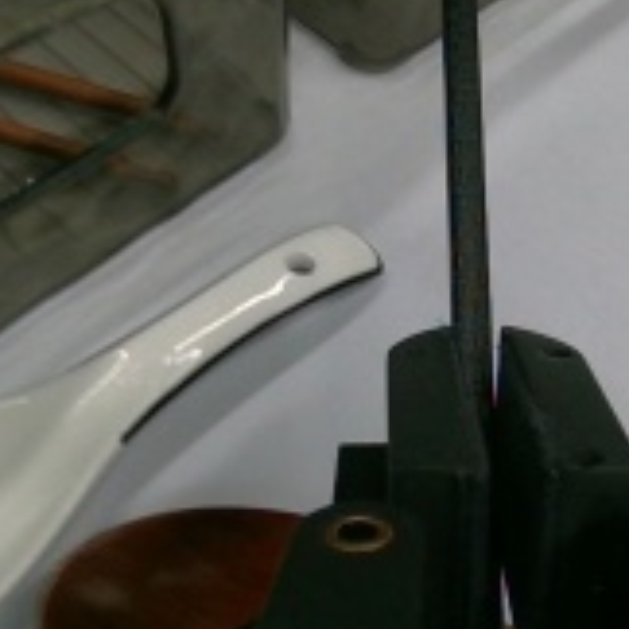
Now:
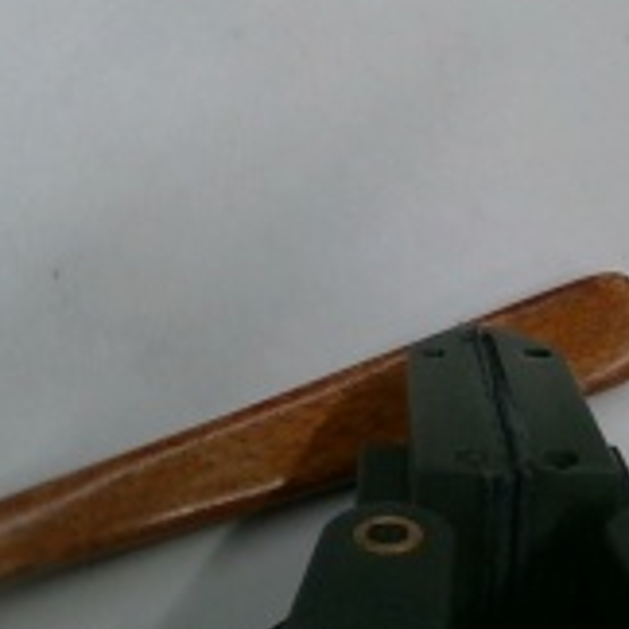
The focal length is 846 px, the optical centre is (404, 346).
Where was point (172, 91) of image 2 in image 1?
out of view
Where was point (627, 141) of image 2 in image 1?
out of view
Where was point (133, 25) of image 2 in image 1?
out of view
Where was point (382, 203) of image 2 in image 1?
out of view
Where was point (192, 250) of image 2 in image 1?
out of view
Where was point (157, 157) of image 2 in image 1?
out of view
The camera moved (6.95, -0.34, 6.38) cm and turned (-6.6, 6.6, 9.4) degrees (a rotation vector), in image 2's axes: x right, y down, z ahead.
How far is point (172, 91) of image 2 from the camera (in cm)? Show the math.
Same point in image 1: out of view, so can't triangulate
Depth by eye ~ 13.3 cm
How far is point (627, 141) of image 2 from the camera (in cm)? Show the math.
Same point in image 1: out of view, so can't triangulate
Depth by eye ~ 14.2 cm
